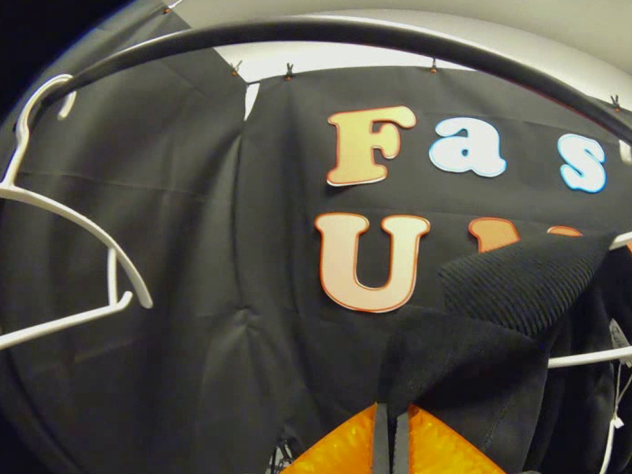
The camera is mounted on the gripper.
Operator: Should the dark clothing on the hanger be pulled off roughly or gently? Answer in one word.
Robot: Gently
Operator: Range to point (437,75) in inches? No need to be exact.
Robot: 33 in
Operator: how far past the black knit garment at (500,306) is point (176,383), depth-wise
I need it in inches. No need to be exact.
Robot: 20 in
Operator: How far is it from the black knit garment at (500,306) over to point (437,75) in inches? No need to be exact.
Robot: 42 in
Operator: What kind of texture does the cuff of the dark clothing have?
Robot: It has a ribbed texture with fine parallel ridges.
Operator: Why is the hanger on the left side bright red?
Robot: The hanger on the left is actually white, not red.
Operator: checking depth order, point (319,382) or point (407,382) nearer the camera?
Robot: Point (407,382)
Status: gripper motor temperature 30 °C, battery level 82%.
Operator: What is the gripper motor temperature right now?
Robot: 30 °C
